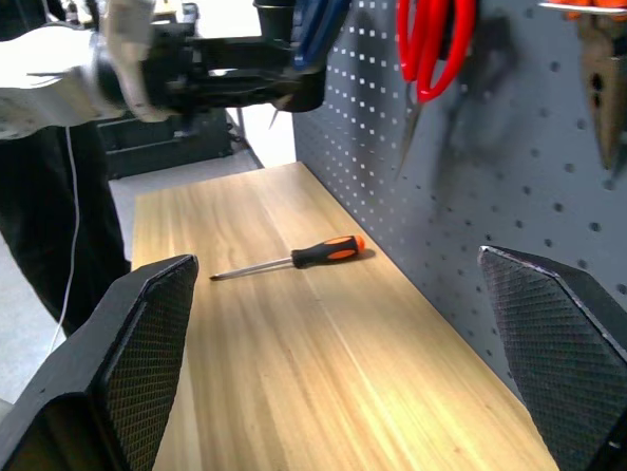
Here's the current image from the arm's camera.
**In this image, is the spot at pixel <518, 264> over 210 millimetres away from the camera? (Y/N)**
N

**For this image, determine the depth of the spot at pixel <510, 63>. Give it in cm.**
24.6

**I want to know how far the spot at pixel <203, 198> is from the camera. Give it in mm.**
662

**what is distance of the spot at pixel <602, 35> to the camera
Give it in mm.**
171

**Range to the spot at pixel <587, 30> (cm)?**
17.6

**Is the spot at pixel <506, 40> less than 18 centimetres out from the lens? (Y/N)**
N

